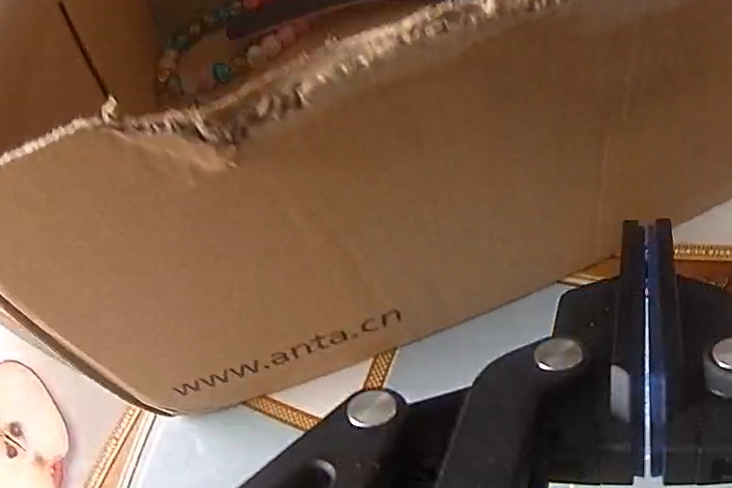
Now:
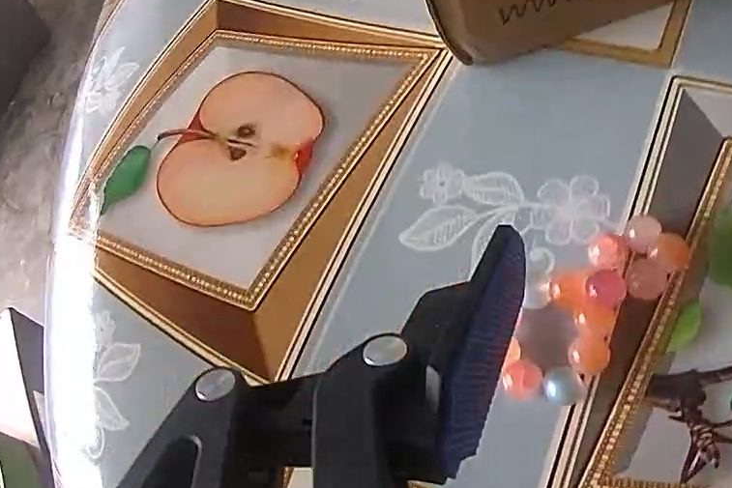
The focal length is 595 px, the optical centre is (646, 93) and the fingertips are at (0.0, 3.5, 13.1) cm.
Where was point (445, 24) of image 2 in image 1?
[128, 394]
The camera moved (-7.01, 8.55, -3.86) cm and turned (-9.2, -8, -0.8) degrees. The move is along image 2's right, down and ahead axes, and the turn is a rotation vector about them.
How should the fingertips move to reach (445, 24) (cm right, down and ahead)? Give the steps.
Same point in image 1: (128, 394)
Lens distortion: too large to triangulate
Depth ≈ 17.3 cm
Right of the camera ≈ -6.1 cm
Down from the camera ≈ -2.1 cm
From the fingertips = (right, down, depth) − fingertips = (-6.1, -2.1, 17.3) − (0.0, 3.5, 13.1) = (-6.1, -5.6, 4.2) cm
Between the fingers? no
